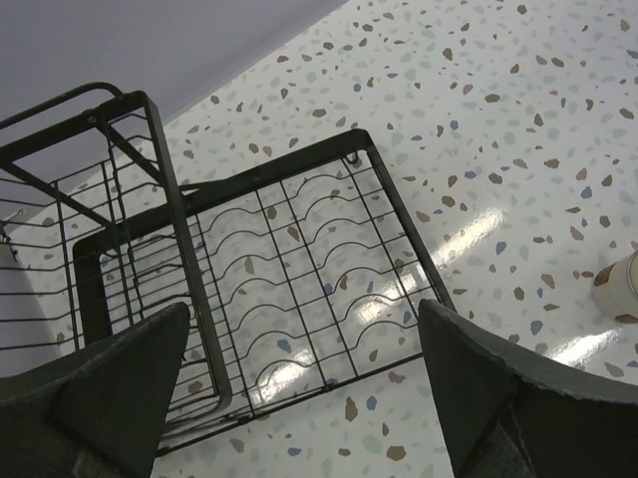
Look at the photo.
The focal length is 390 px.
Input: Give me the depth of the point at 151,223. I need it in centimeters.
Output: 51.9 centimeters or so.
Input: Say the depth of the rack at pixel 305,307. I need it in centimeters.
Output: Somewhere near 48.3 centimeters.
Input: how much farther is the point at 306,65 compared to the point at 196,294
I need it in centimeters.
Output: 36.1 centimeters more distance.
Input: Not the pixel distance, the real one: how far is the rack at pixel 305,307 from the point at 148,436 (centimeters)?
Output: I'd say 37.4 centimeters.
Input: Depth estimate for the point at 575,390, please. I need it in centimeters.
Output: It's 6.5 centimeters away.
Input: Give me the depth of the point at 311,98. I need it in centimeters.
Output: The camera is 59.9 centimeters from the point at 311,98.
